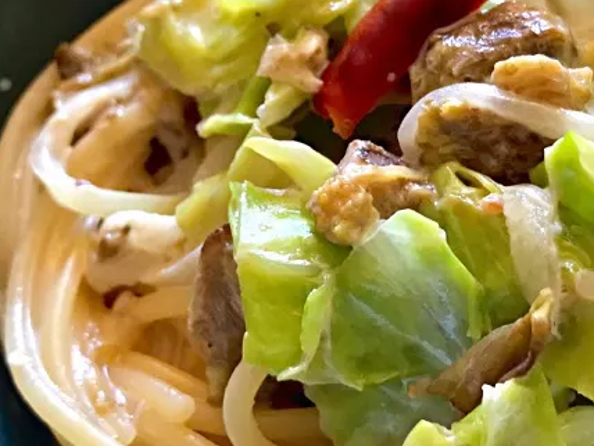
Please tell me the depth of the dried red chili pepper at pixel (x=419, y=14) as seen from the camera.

It's 294 mm away.

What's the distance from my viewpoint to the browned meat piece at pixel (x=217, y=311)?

About 287 mm from the camera.

